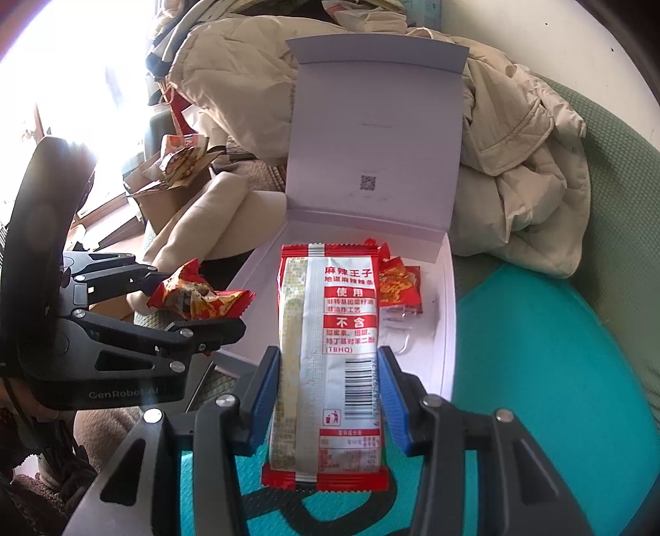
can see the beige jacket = true
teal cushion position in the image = x=536, y=371
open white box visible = true
